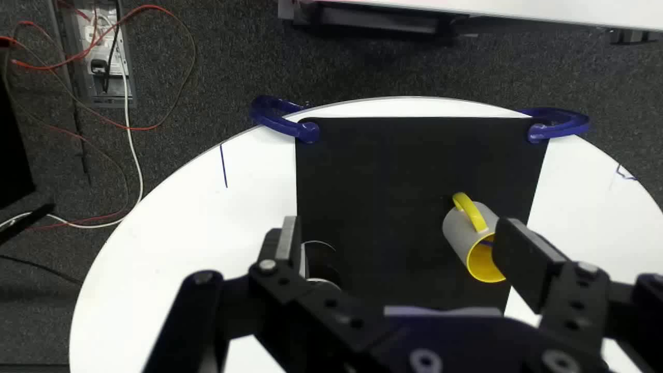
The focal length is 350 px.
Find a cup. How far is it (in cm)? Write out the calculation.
Pixel: (470, 219)
Edges: (467, 195), (476, 279)
Size in the image = √((476 - 467)² + (279 - 195)²) = 84 px
Real size ≈ 11.6 cm
Distance from the camera = focal length × real size / size in the image = 350 × 11.6 / 84 = 48.3 cm
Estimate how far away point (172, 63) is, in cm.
115.5
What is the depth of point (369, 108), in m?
0.492
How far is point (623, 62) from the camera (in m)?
1.200
